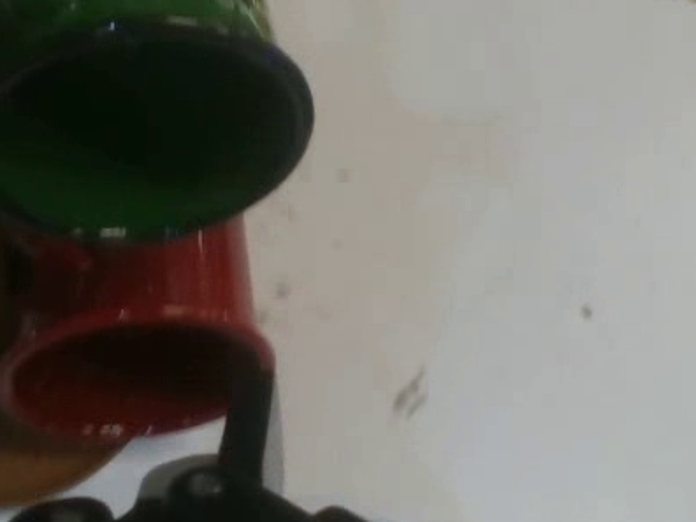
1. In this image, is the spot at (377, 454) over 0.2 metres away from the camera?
Yes.
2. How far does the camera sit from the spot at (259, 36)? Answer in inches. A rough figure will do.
Approx. 10 inches.
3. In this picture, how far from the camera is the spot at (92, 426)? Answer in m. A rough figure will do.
Approx. 0.41 metres.
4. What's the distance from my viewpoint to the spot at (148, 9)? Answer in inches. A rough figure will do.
Approx. 10 inches.
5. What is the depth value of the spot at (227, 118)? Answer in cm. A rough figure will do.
Approx. 31 centimetres.
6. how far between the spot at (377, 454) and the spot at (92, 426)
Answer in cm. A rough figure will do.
Approx. 14 centimetres.
